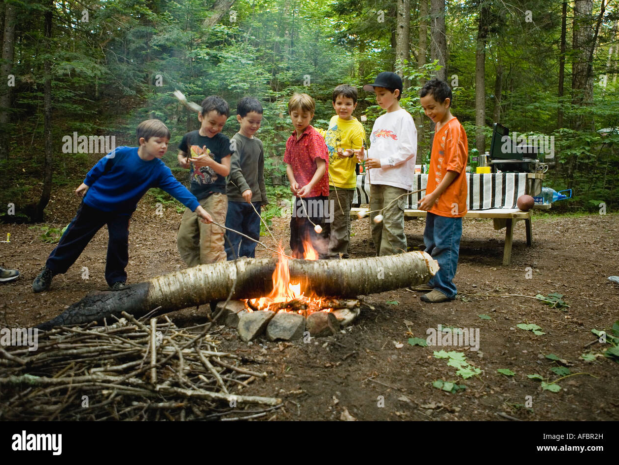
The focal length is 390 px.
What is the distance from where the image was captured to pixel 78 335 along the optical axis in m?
2.73

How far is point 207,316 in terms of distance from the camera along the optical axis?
11.3 ft

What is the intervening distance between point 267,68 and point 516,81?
27.7 feet

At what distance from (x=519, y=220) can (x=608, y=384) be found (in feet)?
23.2

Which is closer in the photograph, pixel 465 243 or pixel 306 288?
pixel 306 288

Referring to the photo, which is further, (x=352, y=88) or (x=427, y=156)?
(x=427, y=156)

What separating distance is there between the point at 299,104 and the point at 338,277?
1.89 meters

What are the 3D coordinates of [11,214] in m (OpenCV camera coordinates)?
(-6.43, -0.38, 8.29)

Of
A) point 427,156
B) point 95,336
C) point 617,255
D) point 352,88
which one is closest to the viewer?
point 95,336

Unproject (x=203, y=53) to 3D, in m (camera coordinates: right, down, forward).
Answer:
(-2.64, -4.48, 9.64)

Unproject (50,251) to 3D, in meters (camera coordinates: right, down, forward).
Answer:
(-4.25, 0.30, 6.32)

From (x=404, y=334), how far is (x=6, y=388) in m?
2.67

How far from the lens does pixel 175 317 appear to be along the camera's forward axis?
11.2ft

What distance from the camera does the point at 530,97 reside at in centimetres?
1370

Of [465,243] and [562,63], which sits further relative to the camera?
[562,63]

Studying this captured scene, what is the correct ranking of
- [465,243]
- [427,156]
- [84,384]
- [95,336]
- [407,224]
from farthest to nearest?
1. [427,156]
2. [407,224]
3. [465,243]
4. [95,336]
5. [84,384]

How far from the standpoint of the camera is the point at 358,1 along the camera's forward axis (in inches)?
497

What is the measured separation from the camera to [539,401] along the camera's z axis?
2.36 meters

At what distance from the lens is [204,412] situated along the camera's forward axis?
7.10 feet

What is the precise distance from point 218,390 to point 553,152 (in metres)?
12.1

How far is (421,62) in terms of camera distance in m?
11.8

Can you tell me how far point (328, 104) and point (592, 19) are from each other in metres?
8.05

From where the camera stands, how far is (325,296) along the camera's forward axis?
3454 millimetres
